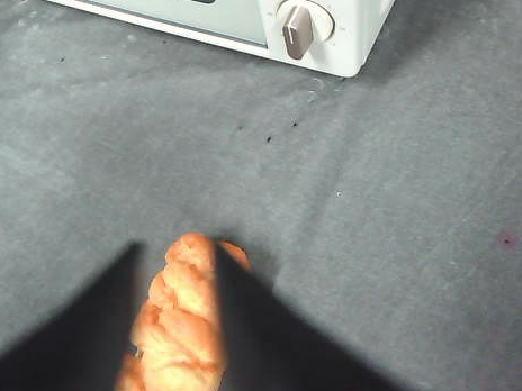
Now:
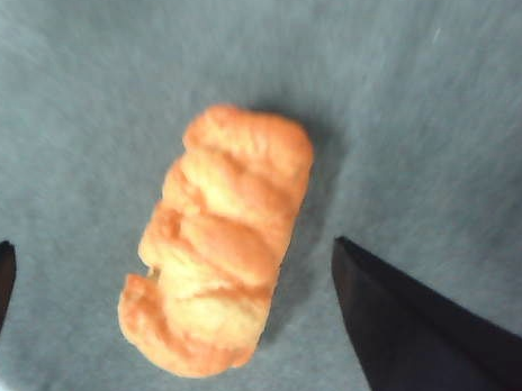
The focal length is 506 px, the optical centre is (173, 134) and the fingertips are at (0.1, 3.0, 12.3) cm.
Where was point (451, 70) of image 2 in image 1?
[348, 217]
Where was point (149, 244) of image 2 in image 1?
[136, 328]
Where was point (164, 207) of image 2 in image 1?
[149, 303]
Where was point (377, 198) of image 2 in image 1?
[298, 305]
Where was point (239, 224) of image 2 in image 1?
[198, 315]
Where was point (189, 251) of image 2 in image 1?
[163, 333]
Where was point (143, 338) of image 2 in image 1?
out of view
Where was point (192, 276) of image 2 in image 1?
[164, 351]
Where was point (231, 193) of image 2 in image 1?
[194, 293]
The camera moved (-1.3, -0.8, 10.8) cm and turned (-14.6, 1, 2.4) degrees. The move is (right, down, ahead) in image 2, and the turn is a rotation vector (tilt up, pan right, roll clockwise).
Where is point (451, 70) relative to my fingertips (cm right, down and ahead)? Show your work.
In image 1: (348, 217)
Lens distortion: small
Corrected for the turn = (348, 217) rotated by (14.6, -1, -2.4) degrees = (338, 80)
Shift in x = 338 - 451 = -113 px
Pixels from centre = 338 - 173 = 165 px
Depth = (focal length · move right - pixels from centre · move ahead) / shift = (506 · (-1.3) - 165 · 10.8) / (-113) = (-657.8 - 1782) / (-113) = -2439.8 / (-113) = 21.6 cm
Right of the camera = (x - centre x) · depth / focal length = (451 - 173) · 21.6 / 506 = 11.9 cm
Down from the camera = (y - centre y) · depth / focal length = (70 - 134) · 21.6 / 506 = -2.7 cm
Offset = (right, down, depth) - fingertips = (11.9, -2.7, 21.6) - (0.1, 3.0, 12.3) = (11.8, -5.7, 9.3) cm
Would closing now pinch that exact spot? no
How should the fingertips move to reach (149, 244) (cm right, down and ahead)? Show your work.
In image 1: (136, 328)
Lens distortion: small
Corrected for the turn = (136, 328) rotated by (14.6, -1, -2.4) degrees = (135, 192)
Shift in y = 192 - 244 = -52 px
Pixels from centre = 192 - 134 = 58 px
Depth = (focal length · move down - pixels from centre · move ahead) / shift = (506 · (-0.8) - 58 · 10.8) / (-52) = (-404.8 - 626.4) / (-52) = -1031.2 / (-52) = 19.8 cm
Right of the camera = (x - centre x) · depth / focal length = (149 - 173) · 19.8 / 506 = -0.9 cm
Down from the camera = (y - centre y) · depth / focal length = (244 - 134) · 19.8 / 506 = 4.3 cm
Offset = (right, down, depth) - fingertips = (-0.9, 4.3, 19.8) - (0.1, 3.0, 12.3) = (-1.0, 1.3, 7.5) cm
Would closing now pinch that exact spot? no
